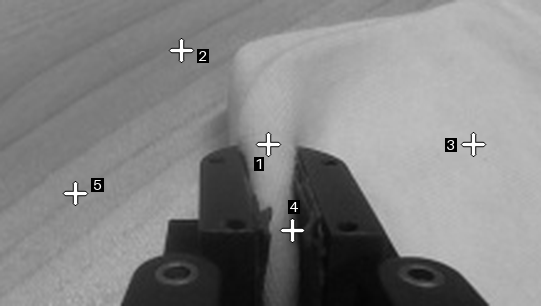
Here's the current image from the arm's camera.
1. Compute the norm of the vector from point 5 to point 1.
4 cm
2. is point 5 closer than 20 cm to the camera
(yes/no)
Yes
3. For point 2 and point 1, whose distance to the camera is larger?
Point 2
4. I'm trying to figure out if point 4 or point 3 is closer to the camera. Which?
Point 4
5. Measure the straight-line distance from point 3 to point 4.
6 cm
